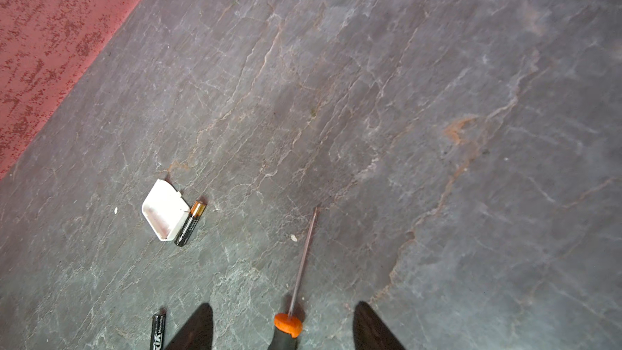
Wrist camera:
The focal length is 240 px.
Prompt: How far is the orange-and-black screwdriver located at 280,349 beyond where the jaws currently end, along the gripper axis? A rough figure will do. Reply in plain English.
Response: The orange-and-black screwdriver located at 280,349 is 3 cm ahead.

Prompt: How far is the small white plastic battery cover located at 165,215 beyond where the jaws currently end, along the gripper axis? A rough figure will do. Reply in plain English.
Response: The small white plastic battery cover located at 165,215 is 14 cm ahead.

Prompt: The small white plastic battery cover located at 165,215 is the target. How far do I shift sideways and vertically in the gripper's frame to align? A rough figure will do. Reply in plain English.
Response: Aligning the claw with the small white plastic battery cover located at 165,215 in the gripper's own frame takes 11 cm to the left and 5 cm down.

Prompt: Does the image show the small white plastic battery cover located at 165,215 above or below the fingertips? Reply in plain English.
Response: In the image, the small white plastic battery cover located at 165,215 is above the fingertips.

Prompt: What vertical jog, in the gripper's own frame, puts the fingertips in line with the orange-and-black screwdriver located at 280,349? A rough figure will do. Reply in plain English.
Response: The up/down move of the end effector in its own frame that lines it up with the orange-and-black screwdriver located at 280,349 is 8 cm down.

